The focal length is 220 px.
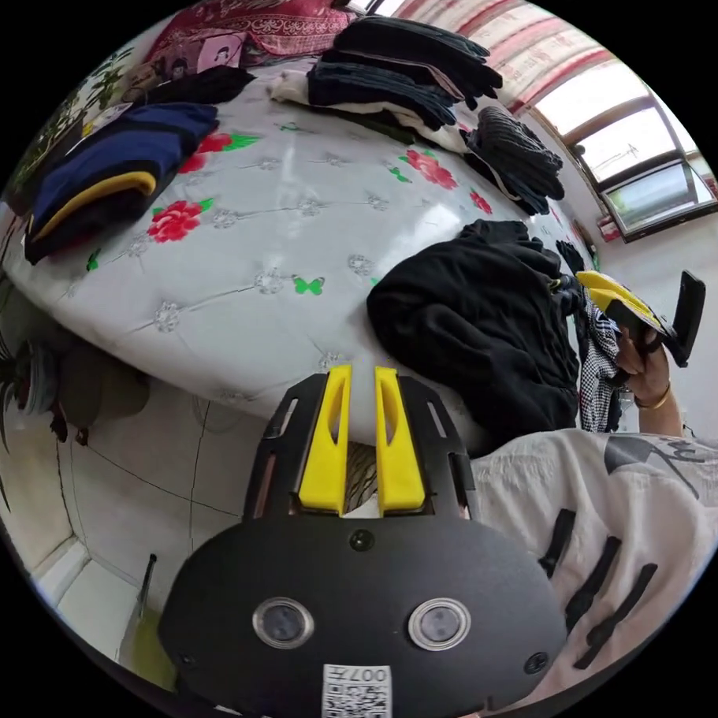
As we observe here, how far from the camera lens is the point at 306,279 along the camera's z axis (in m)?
0.297

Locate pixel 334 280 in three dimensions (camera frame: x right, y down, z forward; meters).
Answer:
(-0.036, -0.113, 0.312)

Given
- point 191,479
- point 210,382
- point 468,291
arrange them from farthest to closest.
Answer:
point 191,479 → point 468,291 → point 210,382

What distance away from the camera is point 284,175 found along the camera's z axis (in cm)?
31.5

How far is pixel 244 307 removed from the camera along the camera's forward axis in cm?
25.7

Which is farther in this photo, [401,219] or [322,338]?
[401,219]

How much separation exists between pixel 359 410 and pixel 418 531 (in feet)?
0.785

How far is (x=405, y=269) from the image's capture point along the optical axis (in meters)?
0.324

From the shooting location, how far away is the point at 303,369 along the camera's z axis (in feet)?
0.896

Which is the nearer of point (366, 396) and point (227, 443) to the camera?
point (366, 396)

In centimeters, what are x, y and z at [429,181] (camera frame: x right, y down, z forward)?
(17.6, -46.1, 45.2)

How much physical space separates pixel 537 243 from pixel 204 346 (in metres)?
0.907

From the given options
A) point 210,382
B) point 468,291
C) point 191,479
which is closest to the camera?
point 210,382

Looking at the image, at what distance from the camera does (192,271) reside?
23.8 cm

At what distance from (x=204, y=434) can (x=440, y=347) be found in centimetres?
123.7

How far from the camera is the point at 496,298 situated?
0.384 meters

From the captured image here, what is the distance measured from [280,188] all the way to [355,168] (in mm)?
179

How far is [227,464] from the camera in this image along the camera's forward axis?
99.0 cm

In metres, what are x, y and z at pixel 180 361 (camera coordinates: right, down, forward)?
(-0.225, 0.001, 0.227)

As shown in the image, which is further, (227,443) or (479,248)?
(227,443)

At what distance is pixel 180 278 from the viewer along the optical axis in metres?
0.230

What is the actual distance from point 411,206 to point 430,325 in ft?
0.984

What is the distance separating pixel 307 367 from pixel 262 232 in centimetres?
21.5
